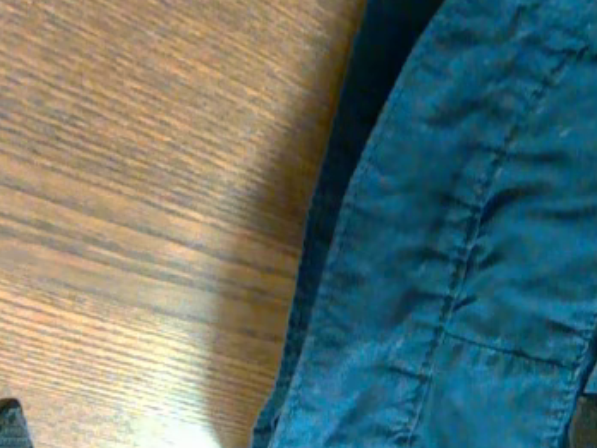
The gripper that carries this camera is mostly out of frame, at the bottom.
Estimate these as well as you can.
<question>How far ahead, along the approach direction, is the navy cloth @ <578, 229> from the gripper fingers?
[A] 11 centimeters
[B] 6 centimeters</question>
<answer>A</answer>
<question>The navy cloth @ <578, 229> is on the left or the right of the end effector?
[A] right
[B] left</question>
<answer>A</answer>
